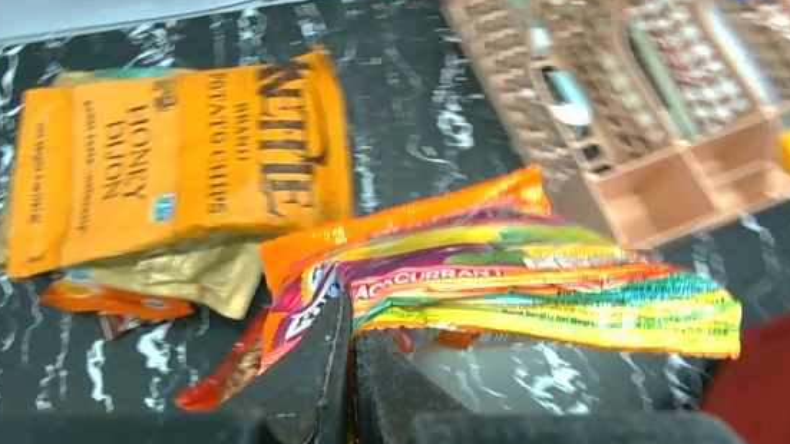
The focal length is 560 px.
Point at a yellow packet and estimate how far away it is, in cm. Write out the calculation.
Position in the image: (145, 162)
Edges: (13, 185), (346, 141)
Span in pixels = √((346 - 13)² + (185 - 141)²) = 336 px
Physical span ≈ 27.9 cm
Distance = focal length · physical span / span in pixels = 560 · 27.9 / 336 = 46.5 cm
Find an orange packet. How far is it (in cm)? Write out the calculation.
Position in the image: (75, 291)
Edges: (51, 283), (182, 316)
Span in pixels = √((182 - 51)² + (316 - 283)²) = 135 px
Physical span ≈ 12.4 cm
Distance = focal length · physical span / span in pixels = 560 · 12.4 / 135 = 51.4 cm
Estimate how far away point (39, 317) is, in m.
0.504
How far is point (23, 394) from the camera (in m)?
0.485
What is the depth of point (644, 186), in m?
0.461
